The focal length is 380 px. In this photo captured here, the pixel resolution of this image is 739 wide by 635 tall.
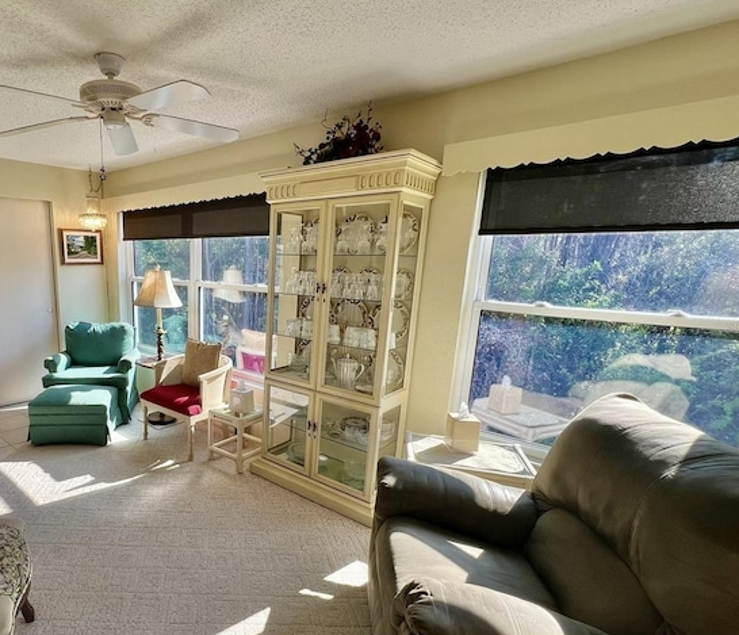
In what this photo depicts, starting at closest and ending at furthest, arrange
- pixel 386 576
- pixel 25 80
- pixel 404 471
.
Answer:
pixel 386 576, pixel 404 471, pixel 25 80

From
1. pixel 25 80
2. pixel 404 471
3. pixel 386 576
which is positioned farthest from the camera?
pixel 25 80

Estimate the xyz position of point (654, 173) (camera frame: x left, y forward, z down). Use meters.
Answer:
(-1.21, 1.72, -0.61)

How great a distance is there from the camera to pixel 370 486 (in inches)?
88.5

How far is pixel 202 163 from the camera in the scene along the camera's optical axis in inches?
128

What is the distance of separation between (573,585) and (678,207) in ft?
4.98

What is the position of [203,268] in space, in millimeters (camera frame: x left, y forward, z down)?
(1601, 3597, -465)

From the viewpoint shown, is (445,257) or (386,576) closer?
(386,576)

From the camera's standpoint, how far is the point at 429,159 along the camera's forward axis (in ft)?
6.79

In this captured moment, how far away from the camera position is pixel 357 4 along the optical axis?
55.4 inches

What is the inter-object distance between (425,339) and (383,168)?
1.00m

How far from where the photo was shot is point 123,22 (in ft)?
4.88

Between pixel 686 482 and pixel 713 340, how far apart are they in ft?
3.36

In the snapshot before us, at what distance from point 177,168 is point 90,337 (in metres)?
1.78

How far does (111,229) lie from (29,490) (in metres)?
2.87

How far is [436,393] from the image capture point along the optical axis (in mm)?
2336

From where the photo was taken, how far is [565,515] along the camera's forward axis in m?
1.41

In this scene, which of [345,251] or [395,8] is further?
[345,251]

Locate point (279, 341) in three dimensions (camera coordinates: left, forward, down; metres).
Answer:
(0.65, 2.68, 0.18)

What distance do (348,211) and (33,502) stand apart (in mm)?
2586

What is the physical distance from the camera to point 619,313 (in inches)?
75.4

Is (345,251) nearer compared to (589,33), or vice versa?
(589,33)

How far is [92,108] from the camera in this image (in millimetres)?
1715
